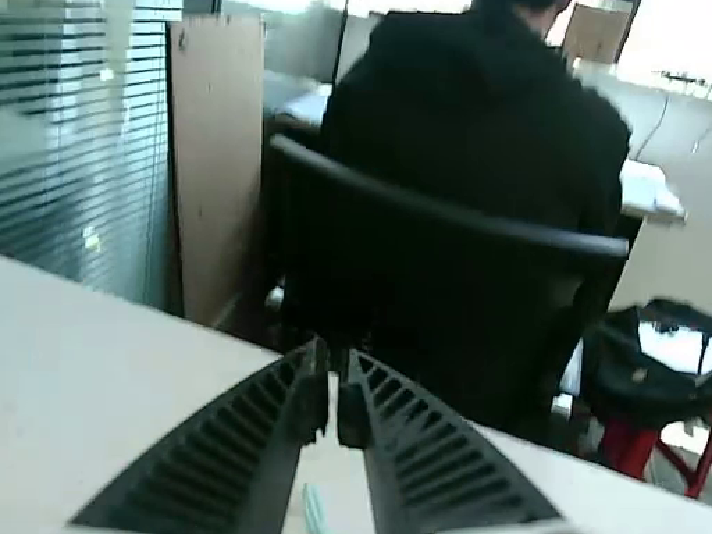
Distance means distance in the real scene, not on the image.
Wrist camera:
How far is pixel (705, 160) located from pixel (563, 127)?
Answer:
1.528 meters
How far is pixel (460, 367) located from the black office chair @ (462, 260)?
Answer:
0.190 meters
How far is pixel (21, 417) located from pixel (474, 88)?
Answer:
0.686 meters
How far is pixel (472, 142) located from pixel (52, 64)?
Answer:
0.740 meters
